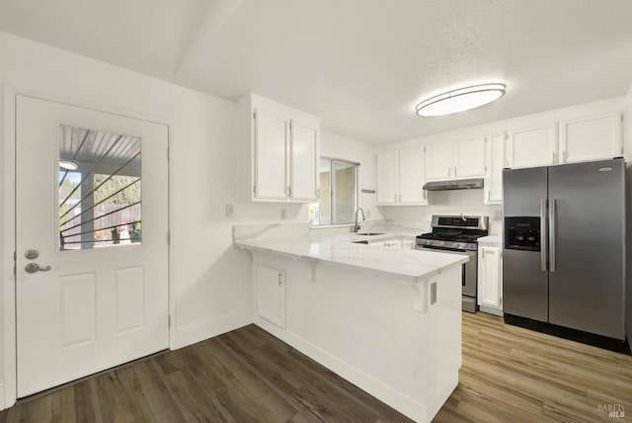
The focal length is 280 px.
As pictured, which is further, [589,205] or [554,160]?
[554,160]

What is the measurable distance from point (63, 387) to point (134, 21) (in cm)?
248

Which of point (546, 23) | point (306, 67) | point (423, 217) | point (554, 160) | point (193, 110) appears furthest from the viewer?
point (423, 217)

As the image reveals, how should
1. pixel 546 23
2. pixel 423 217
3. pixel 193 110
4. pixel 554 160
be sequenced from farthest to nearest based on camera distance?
pixel 423 217 → pixel 554 160 → pixel 193 110 → pixel 546 23

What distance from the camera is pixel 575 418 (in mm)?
1619

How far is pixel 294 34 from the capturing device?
174cm

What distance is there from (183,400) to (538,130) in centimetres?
423

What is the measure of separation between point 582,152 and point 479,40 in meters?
2.12

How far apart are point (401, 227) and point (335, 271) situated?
2.89 m

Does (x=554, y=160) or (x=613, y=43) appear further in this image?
(x=554, y=160)

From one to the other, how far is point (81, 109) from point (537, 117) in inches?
172

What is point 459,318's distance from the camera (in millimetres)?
1940

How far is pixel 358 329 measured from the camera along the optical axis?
1.94 meters

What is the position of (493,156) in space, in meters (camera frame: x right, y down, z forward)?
(2.23, -0.69, 3.47)

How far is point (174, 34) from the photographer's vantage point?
1.81 m

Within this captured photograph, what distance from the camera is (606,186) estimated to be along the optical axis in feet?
8.05

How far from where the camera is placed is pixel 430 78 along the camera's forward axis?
7.57 feet

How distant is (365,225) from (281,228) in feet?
5.88

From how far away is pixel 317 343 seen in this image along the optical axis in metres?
2.25

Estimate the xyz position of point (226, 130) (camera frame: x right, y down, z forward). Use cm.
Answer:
(-90, -81, 278)

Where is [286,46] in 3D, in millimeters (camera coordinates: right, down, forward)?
(-199, -1121, 1882)

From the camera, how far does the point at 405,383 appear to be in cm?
168
